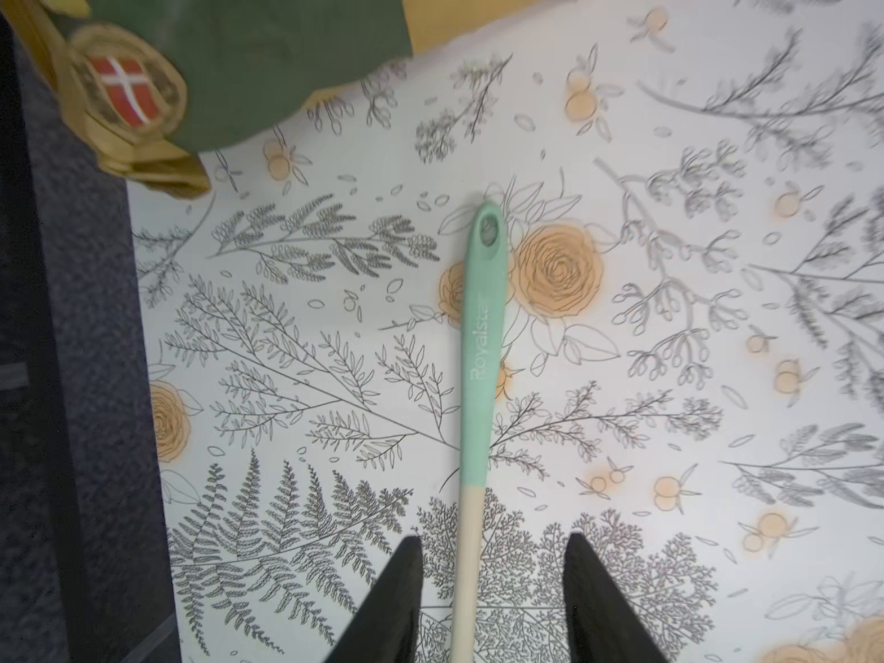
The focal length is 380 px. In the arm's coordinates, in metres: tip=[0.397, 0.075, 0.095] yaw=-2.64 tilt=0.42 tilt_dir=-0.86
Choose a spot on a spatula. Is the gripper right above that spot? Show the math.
Spatula: at (481, 353)
Going straight down, the gripper lands at: (504, 441)
Offset right in the image ≈ -0.009 m
Offset up in the image ≈ 0.039 m
Image right, in the arm's axes = (cos(yaw), sin(yaw)) = (cos(-2.64), sin(-2.64)) = (-0.877, -0.481)
Image up, in the arm's axes = (-sin(yaw), cos(yaw)) = (0.481, -0.877)
Move = offset right × image right + offset up × image up = -0.009 × (-0.877, -0.481) + 0.039 × (0.481, -0.877) = (0.027, -0.030) m
Goal = tip + move = (0.397, 0.075) + (0.027, -0.030) = (0.424, 0.045) m
Distance to move = √(0.027² + (-0.030)²) = 0.040 m
Lined up (within 0.02 m)? 0.040 ≥ 0.02, so no
